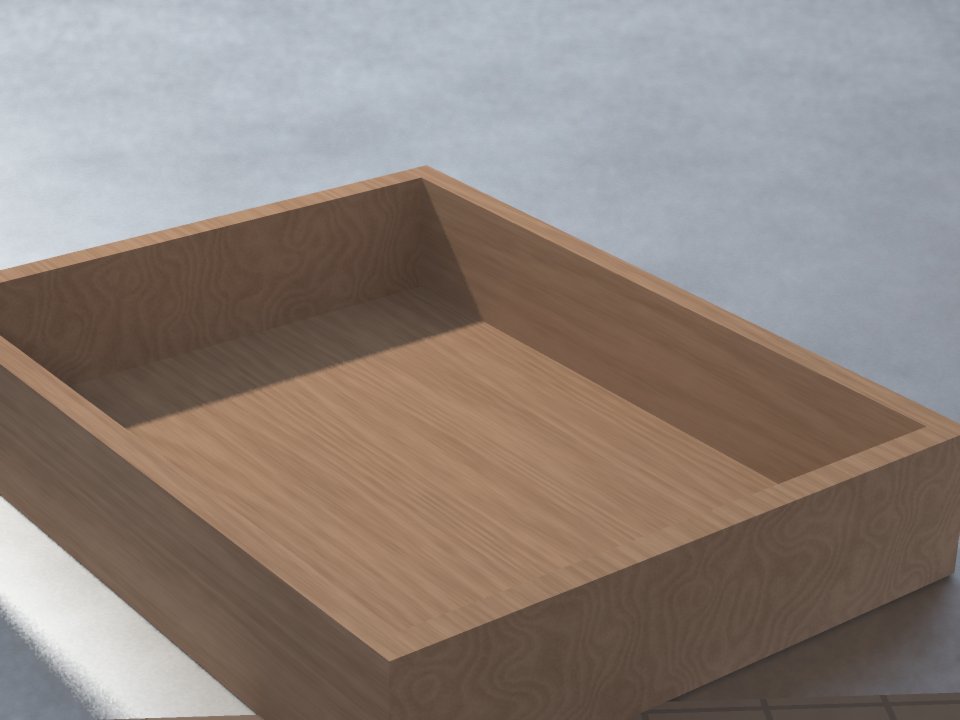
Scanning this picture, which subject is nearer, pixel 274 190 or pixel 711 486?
pixel 711 486

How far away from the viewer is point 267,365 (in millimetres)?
564

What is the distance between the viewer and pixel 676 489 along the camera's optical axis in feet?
1.67

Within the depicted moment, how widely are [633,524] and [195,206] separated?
0.23 meters

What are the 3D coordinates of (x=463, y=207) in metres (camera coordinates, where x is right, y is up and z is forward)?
(-0.004, 0.040, 0.586)

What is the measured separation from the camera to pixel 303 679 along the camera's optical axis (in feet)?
1.35

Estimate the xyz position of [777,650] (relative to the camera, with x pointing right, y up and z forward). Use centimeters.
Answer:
(6.0, -5.9, 45.4)

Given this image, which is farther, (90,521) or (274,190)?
(274,190)

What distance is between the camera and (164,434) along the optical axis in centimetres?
52.9

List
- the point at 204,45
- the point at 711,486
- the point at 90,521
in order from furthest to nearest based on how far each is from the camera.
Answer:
the point at 204,45, the point at 711,486, the point at 90,521

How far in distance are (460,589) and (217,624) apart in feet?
0.19

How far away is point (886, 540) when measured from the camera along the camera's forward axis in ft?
1.52

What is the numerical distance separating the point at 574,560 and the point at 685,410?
68 millimetres

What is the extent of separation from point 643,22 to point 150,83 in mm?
196

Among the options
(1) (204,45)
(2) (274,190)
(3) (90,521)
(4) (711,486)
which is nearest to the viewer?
(3) (90,521)

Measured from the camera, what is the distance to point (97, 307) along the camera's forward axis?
0.55 metres

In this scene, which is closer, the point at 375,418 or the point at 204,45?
the point at 375,418

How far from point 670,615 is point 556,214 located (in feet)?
0.85

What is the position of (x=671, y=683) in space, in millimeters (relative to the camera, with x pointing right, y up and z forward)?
(37, -63, 436)

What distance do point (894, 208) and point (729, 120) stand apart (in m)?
0.09

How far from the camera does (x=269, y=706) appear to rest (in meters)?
0.43

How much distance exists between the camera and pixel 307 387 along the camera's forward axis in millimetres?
553

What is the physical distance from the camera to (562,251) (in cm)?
55.6
